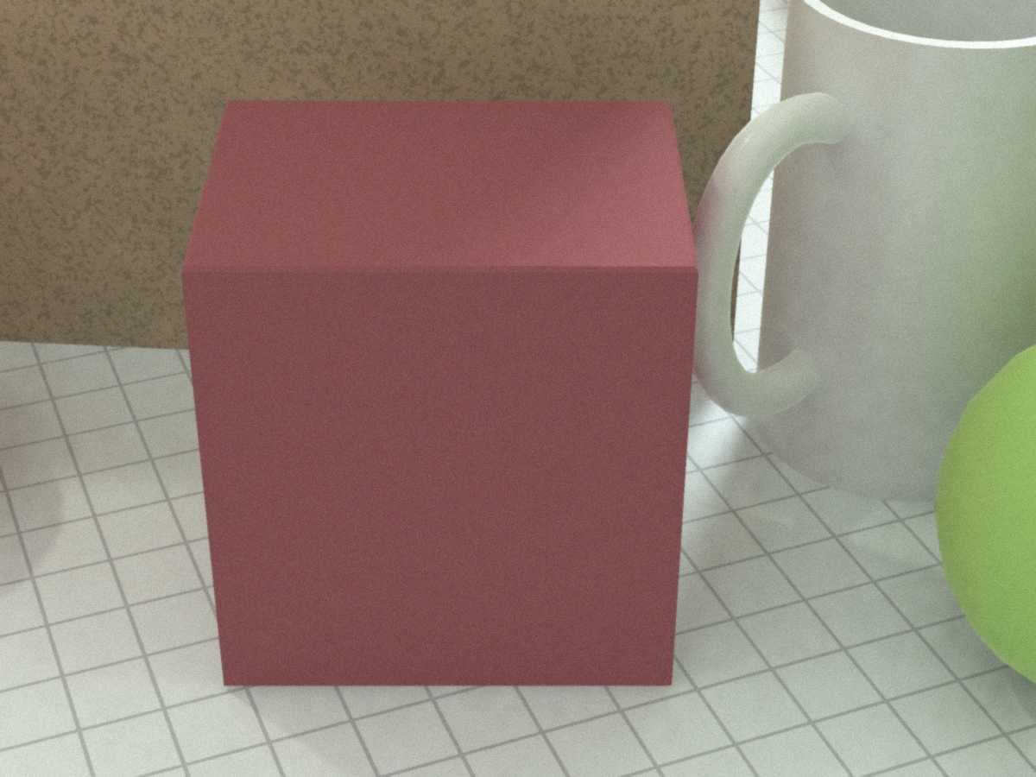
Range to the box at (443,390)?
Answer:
13.8 inches.
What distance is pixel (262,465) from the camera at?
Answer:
14.1 inches.
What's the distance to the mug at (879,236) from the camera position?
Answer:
16.1 inches.
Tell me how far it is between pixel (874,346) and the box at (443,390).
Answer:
4.5 inches.
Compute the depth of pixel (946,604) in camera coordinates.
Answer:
16.2 inches.
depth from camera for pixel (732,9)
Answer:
17.0 inches.
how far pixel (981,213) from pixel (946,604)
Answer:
3.2 inches.
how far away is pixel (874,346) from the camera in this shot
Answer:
16.6 inches.
